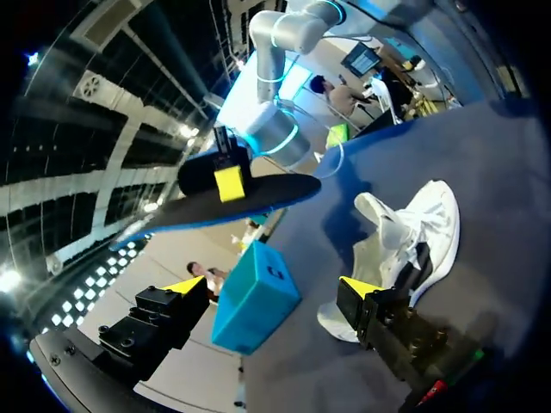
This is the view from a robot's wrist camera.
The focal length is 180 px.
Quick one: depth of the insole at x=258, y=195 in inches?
roughly 6.5 inches
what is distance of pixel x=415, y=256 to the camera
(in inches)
roughly 6.8 inches
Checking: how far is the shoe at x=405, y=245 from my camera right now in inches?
roughly 6.8 inches
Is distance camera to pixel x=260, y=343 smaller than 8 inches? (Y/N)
N
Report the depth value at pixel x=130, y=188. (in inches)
roughly 166.1 inches
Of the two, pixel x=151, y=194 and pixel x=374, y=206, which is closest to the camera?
pixel x=374, y=206
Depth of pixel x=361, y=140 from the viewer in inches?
roughly 27.1 inches
